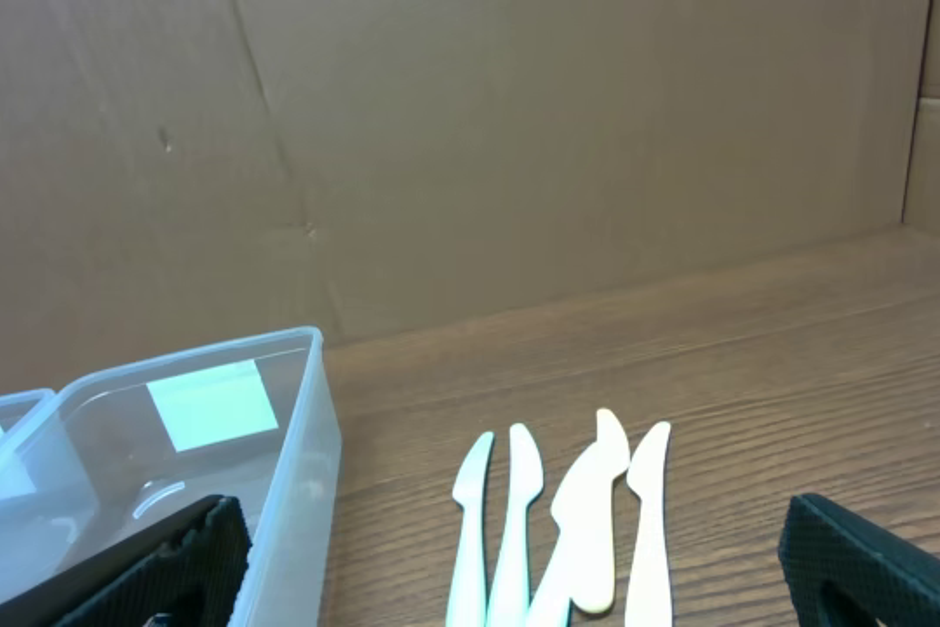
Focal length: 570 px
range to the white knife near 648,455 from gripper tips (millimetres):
306
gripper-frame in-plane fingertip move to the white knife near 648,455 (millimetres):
94 right, then 174 down
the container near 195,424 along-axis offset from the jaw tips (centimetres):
28.8
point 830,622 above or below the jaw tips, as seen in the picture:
below
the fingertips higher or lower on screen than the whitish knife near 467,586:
higher
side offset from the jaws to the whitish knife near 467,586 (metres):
0.023 left
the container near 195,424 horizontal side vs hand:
left
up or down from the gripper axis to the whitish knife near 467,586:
down
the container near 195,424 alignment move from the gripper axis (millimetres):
245 left, then 190 down
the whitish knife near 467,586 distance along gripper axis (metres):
0.147
